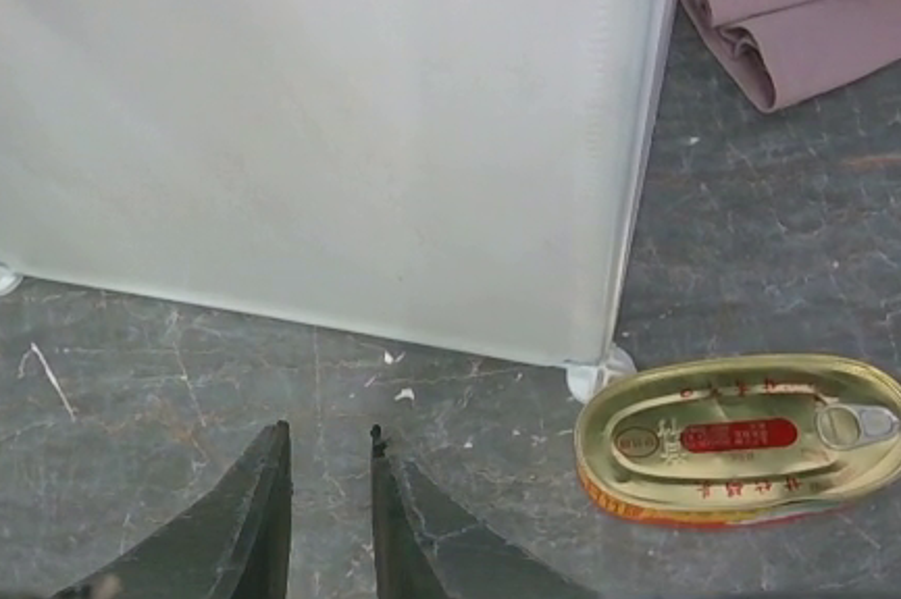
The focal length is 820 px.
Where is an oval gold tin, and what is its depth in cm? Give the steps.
Pixel: (725, 441)
Edges: (740, 359), (757, 522)
Span in pixels = √((757 - 740)² + (522 - 359)²) = 164 px
True span ≈ 7.7 cm
Depth = focal length · true span / span in pixels = 820 · 7.7 / 164 = 38.5 cm
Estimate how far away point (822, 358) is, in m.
0.38
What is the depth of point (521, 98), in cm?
24.3
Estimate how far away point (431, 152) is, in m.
0.28
